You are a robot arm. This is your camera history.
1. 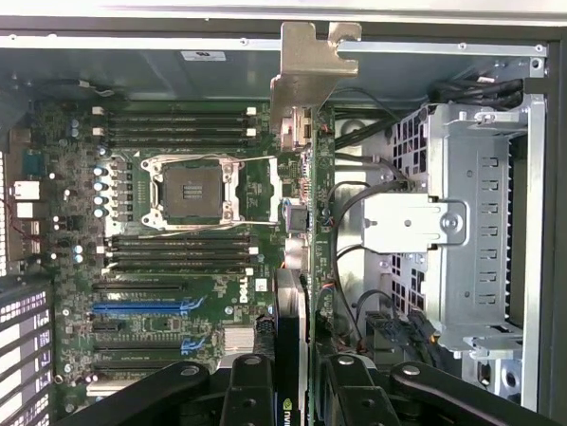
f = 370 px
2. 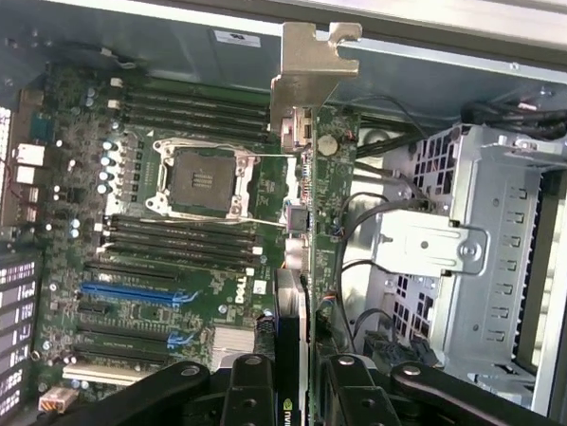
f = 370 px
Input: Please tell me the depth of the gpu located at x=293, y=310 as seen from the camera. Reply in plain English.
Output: The distance between the lens and the gpu located at x=293, y=310 is 138 mm.
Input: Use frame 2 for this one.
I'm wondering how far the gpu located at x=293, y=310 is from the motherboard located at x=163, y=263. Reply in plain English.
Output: The motherboard located at x=163, y=263 and the gpu located at x=293, y=310 are 249 mm apart.
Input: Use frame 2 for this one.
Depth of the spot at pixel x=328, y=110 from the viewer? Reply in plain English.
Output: The camera is separated from the spot at pixel x=328, y=110 by 364 mm.
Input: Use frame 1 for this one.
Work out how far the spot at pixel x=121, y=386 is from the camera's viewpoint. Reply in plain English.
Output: The spot at pixel x=121, y=386 lies at roughly 365 mm from the camera.
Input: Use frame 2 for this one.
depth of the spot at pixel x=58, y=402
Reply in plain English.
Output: From where the picture was taken, the spot at pixel x=58, y=402 is about 334 mm away.
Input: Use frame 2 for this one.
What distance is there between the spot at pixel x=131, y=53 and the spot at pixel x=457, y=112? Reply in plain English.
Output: In the real scene, the spot at pixel x=131, y=53 and the spot at pixel x=457, y=112 are separated by 286 mm, point to point.
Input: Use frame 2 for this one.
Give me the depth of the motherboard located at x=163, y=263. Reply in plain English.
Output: The motherboard located at x=163, y=263 sits 357 mm from the camera.
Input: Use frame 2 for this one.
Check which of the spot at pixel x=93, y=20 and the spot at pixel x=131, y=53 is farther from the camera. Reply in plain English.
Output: Comparing how far the spot at pixel x=93, y=20 and the spot at pixel x=131, y=53 are from the camera, the farther is the spot at pixel x=131, y=53.
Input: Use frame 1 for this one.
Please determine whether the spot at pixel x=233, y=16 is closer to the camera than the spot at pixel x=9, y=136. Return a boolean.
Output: true
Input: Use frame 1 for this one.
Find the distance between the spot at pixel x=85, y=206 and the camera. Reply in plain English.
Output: The distance between the lens and the spot at pixel x=85, y=206 is 369 mm.
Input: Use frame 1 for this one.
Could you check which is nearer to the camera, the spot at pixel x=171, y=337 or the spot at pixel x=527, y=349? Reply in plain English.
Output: Between the spot at pixel x=171, y=337 and the spot at pixel x=527, y=349, the one more in the foreground is the spot at pixel x=527, y=349.
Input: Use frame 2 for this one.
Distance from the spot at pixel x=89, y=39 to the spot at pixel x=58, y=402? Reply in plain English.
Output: The actual distance between the spot at pixel x=58, y=402 and the spot at pixel x=89, y=39 is close to 318 mm.
